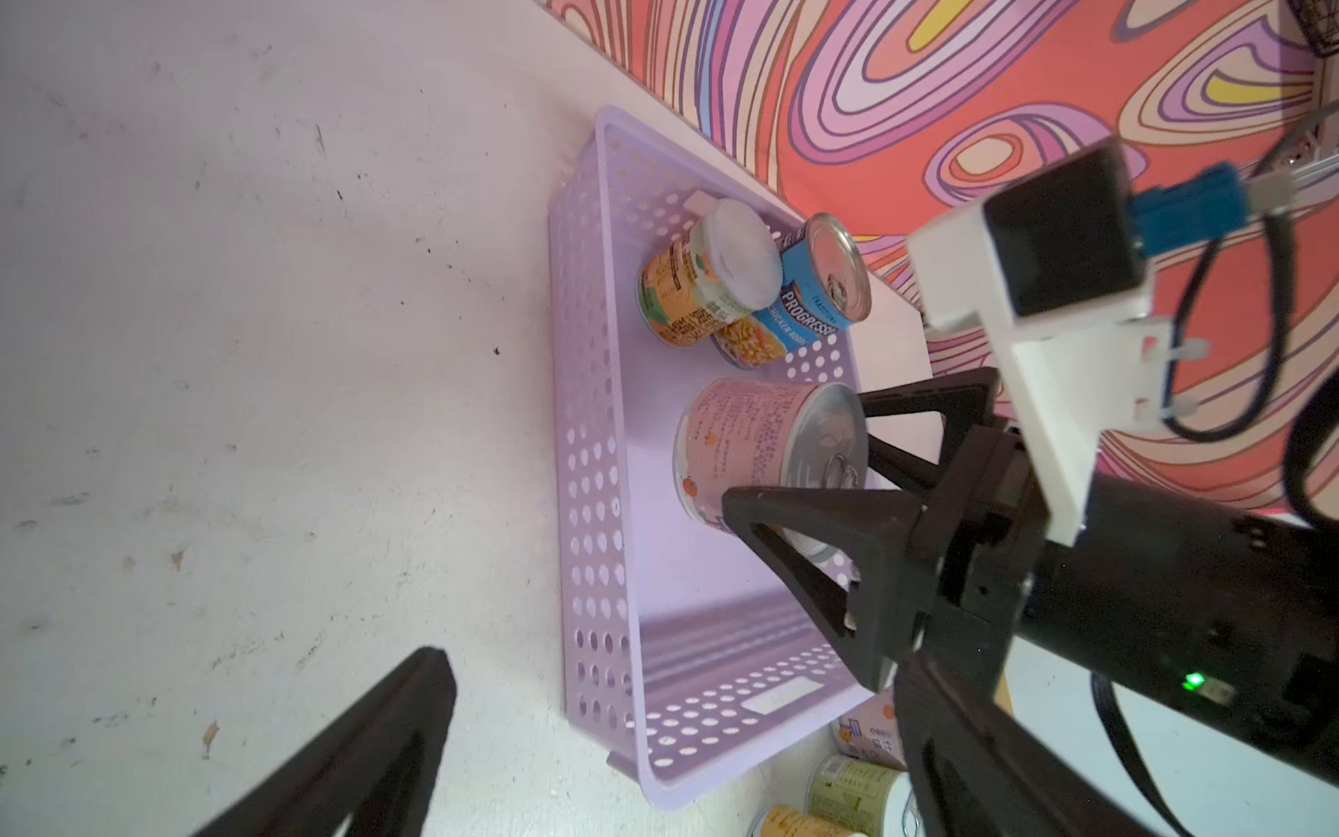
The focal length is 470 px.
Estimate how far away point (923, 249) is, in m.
0.140
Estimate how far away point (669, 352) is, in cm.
37.6
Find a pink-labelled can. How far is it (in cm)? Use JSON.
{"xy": [778, 434], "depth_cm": 19.5}
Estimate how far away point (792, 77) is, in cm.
47.5
